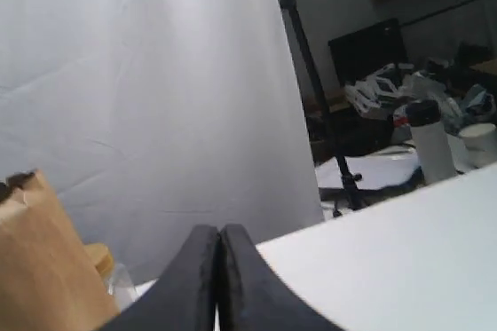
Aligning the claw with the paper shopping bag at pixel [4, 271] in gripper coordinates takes 12.1 centimetres to the left and 7.9 centimetres down.
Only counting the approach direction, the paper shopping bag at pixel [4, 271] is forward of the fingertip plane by 11.7 centimetres.
